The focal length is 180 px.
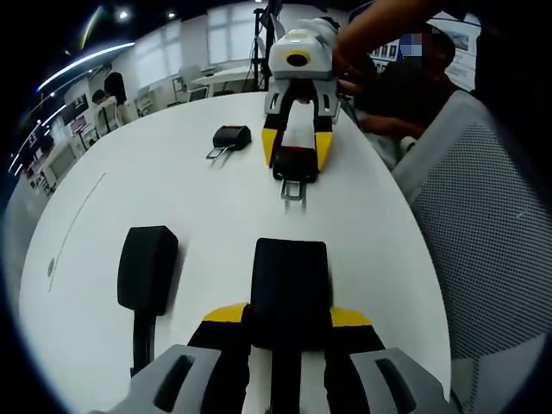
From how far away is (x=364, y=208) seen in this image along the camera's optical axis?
18.2 cm

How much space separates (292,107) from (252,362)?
0.48m

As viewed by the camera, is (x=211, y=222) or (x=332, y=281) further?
(x=211, y=222)

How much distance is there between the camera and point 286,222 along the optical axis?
0.17 meters

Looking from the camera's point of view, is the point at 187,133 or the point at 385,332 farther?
the point at 187,133

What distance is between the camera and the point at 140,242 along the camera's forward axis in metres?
0.12

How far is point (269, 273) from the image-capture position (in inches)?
4.21

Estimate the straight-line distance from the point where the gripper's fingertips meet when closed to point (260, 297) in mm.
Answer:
29

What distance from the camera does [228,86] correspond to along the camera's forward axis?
1.88 m

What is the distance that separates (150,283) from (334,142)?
301 mm

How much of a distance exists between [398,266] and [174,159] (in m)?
0.33

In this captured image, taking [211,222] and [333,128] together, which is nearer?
[211,222]

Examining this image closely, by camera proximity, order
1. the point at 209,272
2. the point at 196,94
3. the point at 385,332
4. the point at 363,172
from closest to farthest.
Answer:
1. the point at 385,332
2. the point at 209,272
3. the point at 363,172
4. the point at 196,94

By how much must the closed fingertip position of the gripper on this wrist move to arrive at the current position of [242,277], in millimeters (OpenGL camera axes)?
(-37, 15, -20)

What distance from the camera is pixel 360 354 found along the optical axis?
53 millimetres

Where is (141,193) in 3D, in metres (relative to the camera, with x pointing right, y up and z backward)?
(-0.201, 0.039, -0.196)

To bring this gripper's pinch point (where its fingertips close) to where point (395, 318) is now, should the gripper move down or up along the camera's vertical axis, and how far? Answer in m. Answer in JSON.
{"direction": "down", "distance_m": 0.019}

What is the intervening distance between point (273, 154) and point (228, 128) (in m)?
0.10

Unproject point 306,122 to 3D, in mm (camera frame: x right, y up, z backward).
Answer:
(42, 193, -319)

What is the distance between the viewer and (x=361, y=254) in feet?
0.49

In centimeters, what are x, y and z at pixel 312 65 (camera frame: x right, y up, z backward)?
(3.3, 18.8, -15.8)

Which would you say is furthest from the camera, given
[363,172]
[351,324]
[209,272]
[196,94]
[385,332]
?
[196,94]

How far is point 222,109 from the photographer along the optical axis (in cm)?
39.8

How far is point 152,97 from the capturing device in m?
2.52

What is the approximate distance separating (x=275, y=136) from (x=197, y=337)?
0.21 meters

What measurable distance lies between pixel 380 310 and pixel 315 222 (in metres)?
0.10

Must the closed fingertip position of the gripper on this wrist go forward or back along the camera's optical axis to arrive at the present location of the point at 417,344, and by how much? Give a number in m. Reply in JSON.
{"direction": "back", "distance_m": 0.022}
